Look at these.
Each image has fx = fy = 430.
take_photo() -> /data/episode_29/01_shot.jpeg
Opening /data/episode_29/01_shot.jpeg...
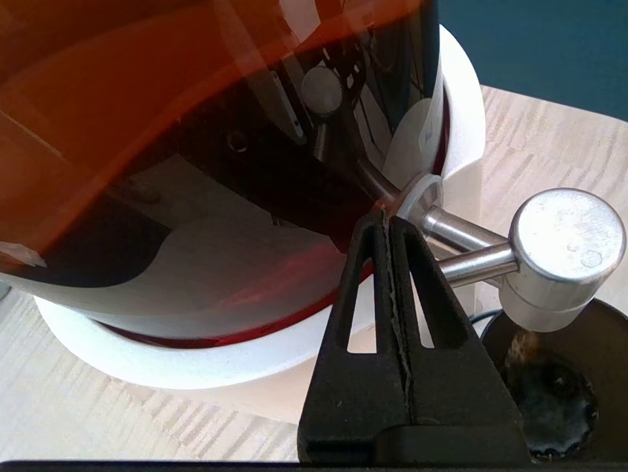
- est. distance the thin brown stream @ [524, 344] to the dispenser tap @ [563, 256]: 12.0 cm
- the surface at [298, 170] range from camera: 10.9 cm
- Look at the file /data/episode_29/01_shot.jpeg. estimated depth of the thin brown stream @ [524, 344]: 19.6 cm
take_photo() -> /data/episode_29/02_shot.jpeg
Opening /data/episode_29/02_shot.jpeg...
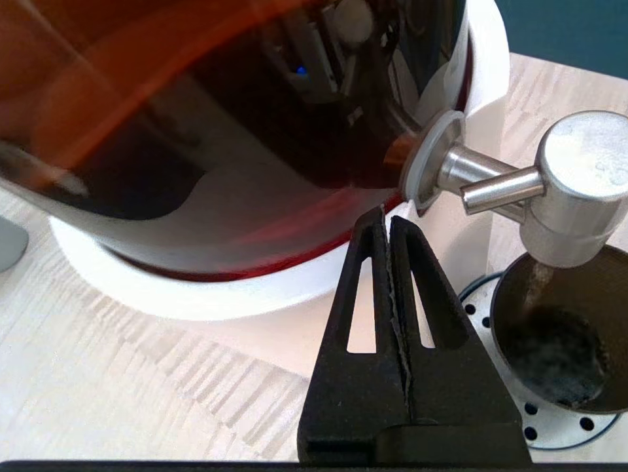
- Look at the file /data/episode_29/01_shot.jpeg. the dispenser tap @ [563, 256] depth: 9.4 cm
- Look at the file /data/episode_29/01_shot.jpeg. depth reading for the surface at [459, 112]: 15.8 cm
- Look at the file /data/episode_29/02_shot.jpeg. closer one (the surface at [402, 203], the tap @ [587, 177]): The tap @ [587, 177]
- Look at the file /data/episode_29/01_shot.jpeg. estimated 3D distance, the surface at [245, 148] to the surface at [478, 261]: 6.5 cm
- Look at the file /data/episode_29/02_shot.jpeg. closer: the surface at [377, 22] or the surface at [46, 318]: The surface at [377, 22]
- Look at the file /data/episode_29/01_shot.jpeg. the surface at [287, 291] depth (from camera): 13.1 cm
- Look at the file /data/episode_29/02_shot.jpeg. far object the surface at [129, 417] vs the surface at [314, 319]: The surface at [129, 417]
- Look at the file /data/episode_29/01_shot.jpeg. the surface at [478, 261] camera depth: 10.7 cm
